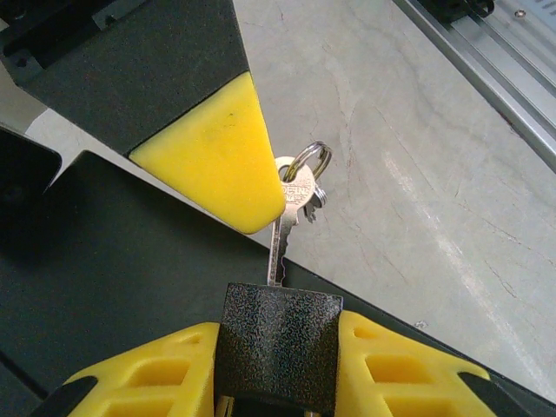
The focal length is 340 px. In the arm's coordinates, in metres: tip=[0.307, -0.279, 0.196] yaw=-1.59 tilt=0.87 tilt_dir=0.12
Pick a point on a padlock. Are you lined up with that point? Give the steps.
Padlock: pixel (278, 334)
Going straight down, the gripper lands at: (275, 338)
Offset right in the image ≈ 0.002 m
Offset up in the image ≈ 0.000 m
Image right, in the arm's axes = (cos(yaw), sin(yaw)) = (cos(-1.59), sin(-1.59)) = (-0.019, -1.000)
Image up, in the arm's axes = (-sin(yaw), cos(yaw)) = (1.000, -0.019)
Move = offset right × image right + offset up × image up = 0.002 × (-0.019, -1.000) + 0.000 × (1.000, -0.019) = (0.000, -0.002) m
New position = tip + move = (0.307, -0.279) + (0.000, -0.002) = (0.307, -0.281) m
Length of the move = √(0.000² + (-0.002)²) = 0.002 m
Lined up (within 0.02 m)? 0.002 < 0.02, so yes
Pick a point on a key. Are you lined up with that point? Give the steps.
Key: pixel (278, 248)
Going straight down, the gripper lands at: (275, 338)
Offset right in the image ≈ 0.001 m
Offset up in the image ≈ 0.026 m
Image right, in the arm's axes = (cos(yaw), sin(yaw)) = (cos(-1.59), sin(-1.59)) = (-0.019, -1.000)
Image up, in the arm's axes = (-sin(yaw), cos(yaw)) = (1.000, -0.019)
Move = offset right × image right + offset up × image up = 0.001 × (-0.019, -1.000) + 0.026 × (1.000, -0.019) = (0.026, -0.001) m
New position = tip + move = (0.307, -0.279) + (0.026, -0.001) = (0.333, -0.280) m
Length of the move = √(0.026² + (-0.001)²) = 0.026 m
Lined up (within 0.02 m)? 0.026 ≥ 0.02, so no
